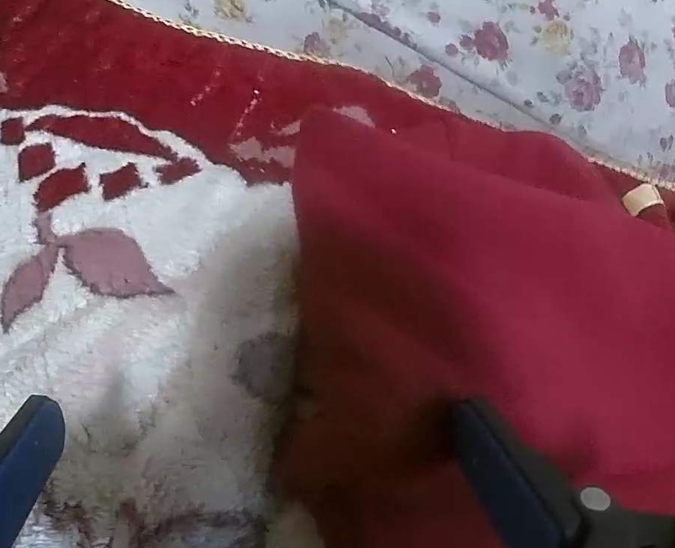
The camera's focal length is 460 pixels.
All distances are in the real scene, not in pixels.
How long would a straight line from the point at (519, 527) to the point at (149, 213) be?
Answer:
It comes to 7.1 in.
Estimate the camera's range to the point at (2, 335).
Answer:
Around 5.6 in.
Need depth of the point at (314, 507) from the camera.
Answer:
Maybe 4.7 in.
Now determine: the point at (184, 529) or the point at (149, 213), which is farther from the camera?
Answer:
The point at (149, 213) is deeper.
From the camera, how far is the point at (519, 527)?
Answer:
Roughly 3.1 in.
